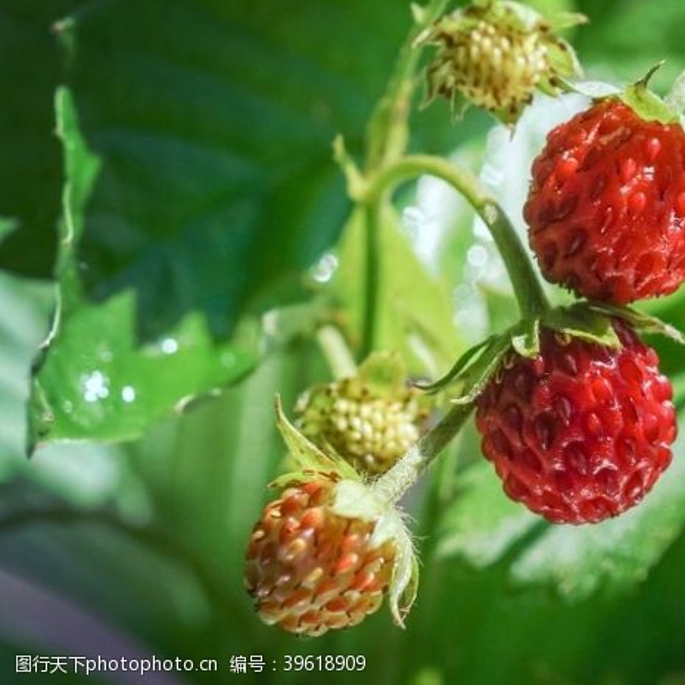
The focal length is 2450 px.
How far is the green leaf near [108, 343] from me, looking through this camera, in centimeters?

17.9 cm

How wide do my fingers need to spread to hold the red strawberry near [579, 426], in centimeters?

1.2 cm

How far from the green leaf near [108, 343] is the ripe red strawberry near [625, 204], in centimeters?

4.7 cm

Tell me the distance between the unripe green strawberry near [497, 56] and the red strawberry near [579, 426]. (in centimeters)

2.4 cm

In this picture, how far from the camera is the ripe red strawberry near [625, 204], in centimeters?

15.2 cm

